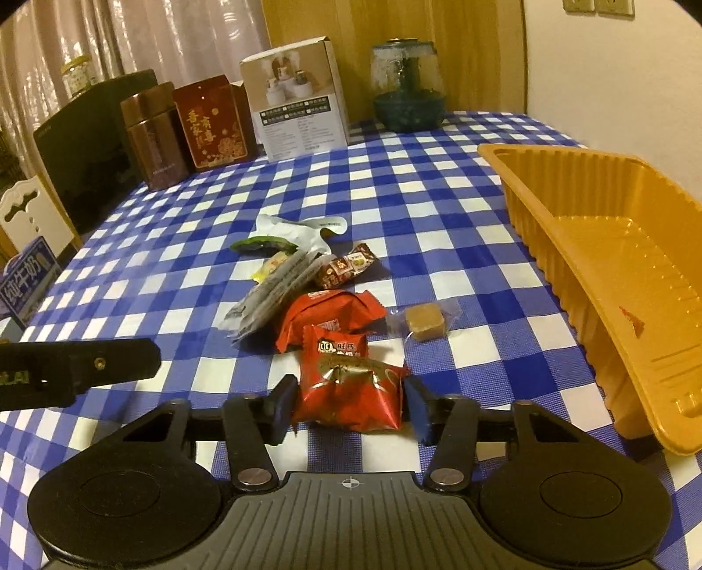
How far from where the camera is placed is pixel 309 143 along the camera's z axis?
474 millimetres

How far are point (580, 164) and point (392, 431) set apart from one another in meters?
0.289

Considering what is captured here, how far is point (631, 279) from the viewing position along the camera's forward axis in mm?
193

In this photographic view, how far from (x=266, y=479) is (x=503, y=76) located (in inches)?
29.66

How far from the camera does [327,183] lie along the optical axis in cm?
38.5

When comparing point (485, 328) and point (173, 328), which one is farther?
point (173, 328)

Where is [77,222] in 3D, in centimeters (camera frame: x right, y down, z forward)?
(-82.0, -24.3, 71.5)

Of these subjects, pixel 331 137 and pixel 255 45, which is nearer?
pixel 331 137

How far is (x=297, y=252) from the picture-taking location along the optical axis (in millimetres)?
230

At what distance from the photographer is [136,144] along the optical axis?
45.2 cm

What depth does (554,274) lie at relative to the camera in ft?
0.616

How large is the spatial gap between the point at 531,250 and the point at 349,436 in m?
0.191

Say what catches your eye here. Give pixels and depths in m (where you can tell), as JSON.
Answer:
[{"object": "blue milk carton", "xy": [26, 281]}, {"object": "grey packet", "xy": [268, 298], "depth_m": 0.197}, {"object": "brown candy", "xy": [347, 265], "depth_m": 0.233}, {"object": "orange tray", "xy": [614, 263], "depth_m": 0.209}, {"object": "wrapped tan cube", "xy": [424, 322], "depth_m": 0.191}, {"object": "green-and-white packet", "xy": [285, 233], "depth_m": 0.274}]

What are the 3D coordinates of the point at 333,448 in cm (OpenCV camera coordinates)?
(-0.8, 7.3, 15.4)

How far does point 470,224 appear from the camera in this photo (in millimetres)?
276

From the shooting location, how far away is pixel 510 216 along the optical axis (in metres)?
0.255

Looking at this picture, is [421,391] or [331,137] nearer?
[421,391]

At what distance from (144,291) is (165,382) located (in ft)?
0.433
